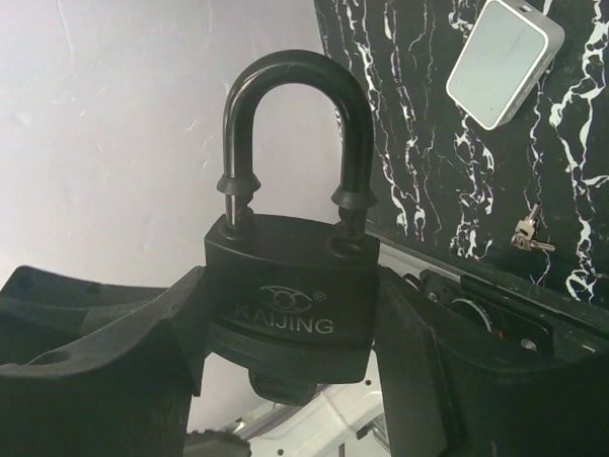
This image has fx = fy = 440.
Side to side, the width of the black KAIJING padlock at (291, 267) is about 4.7 cm.
